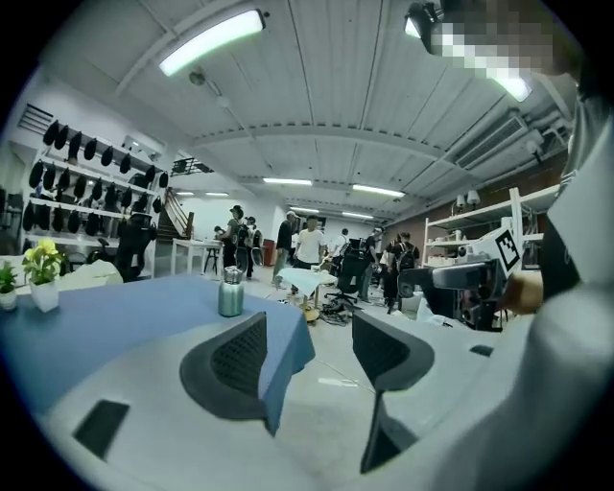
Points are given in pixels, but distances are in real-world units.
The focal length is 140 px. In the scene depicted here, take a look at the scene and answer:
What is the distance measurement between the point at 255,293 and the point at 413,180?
4243 millimetres

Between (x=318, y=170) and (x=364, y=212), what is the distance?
2.384 m

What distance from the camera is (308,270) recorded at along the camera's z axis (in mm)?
1570

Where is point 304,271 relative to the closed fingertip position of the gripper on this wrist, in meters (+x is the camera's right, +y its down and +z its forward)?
(-0.059, 0.253, 1.391)

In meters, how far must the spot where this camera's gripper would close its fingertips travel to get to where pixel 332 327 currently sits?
2.018

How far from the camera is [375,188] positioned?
3.035 meters

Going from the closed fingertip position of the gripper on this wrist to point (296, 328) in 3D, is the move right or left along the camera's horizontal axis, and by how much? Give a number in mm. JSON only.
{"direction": "left", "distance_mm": 45}

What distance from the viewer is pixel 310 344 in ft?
1.543

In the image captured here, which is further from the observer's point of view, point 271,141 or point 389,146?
point 271,141

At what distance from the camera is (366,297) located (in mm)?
2968

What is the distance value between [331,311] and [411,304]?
121.9cm

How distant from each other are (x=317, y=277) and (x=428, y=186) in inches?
147.29

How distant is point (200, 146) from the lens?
2276 millimetres

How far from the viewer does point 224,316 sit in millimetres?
359

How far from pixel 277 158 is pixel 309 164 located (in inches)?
29.82

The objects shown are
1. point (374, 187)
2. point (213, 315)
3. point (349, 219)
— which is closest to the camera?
point (213, 315)

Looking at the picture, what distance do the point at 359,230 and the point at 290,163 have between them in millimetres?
3366

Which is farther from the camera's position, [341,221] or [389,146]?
[341,221]

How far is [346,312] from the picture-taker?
204.4 cm

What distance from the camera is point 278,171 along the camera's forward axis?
3706 millimetres

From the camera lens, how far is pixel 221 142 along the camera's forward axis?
2.206 meters

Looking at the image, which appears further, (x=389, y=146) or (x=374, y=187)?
(x=374, y=187)

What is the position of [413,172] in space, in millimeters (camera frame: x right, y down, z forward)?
(2252, -1542, 2572)

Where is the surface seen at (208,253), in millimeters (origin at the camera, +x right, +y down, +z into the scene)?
(-2367, 256, 2996)

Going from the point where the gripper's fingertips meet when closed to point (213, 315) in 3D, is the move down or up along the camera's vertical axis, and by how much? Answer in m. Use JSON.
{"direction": "down", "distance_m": 0.159}

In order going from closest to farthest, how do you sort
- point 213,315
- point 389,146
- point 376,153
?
point 213,315 → point 389,146 → point 376,153

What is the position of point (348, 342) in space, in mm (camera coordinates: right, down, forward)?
(459, 1175, 1467)
